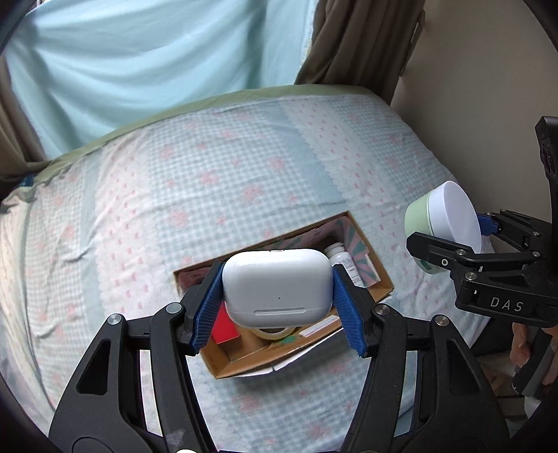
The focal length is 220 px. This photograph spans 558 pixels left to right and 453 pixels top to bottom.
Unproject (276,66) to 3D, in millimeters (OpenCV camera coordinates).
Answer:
(-13, -682, 820)

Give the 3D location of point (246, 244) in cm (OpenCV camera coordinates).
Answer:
(-6.5, 6.1, 41.9)

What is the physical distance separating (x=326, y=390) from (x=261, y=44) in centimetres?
113.0

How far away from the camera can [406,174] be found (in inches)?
22.36

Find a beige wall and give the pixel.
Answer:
(488, 87)

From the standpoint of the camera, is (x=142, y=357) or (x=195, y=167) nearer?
(x=142, y=357)

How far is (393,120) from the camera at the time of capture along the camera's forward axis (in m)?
0.703

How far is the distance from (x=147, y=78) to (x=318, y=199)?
803 millimetres

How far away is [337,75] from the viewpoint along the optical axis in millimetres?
747

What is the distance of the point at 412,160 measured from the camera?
23.62 inches

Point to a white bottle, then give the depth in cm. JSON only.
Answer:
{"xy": [340, 256], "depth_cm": 38.6}

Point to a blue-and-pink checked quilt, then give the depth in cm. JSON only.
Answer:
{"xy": [209, 181], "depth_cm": 47.6}

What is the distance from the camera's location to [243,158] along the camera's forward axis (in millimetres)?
521

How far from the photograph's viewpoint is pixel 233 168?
0.502 m

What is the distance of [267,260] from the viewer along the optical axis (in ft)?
0.339

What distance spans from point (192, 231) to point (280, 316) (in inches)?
14.42

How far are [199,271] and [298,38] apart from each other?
0.978 metres

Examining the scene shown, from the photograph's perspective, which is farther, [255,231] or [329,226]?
[255,231]

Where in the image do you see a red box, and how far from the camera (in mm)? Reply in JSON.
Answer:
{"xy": [225, 326], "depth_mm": 305}

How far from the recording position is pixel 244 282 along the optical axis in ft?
0.326

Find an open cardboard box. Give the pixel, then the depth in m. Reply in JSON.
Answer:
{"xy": [378, 279], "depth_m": 0.332}

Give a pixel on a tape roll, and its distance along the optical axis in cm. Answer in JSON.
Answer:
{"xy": [276, 333], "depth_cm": 31.0}

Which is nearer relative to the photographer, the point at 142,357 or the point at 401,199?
the point at 142,357
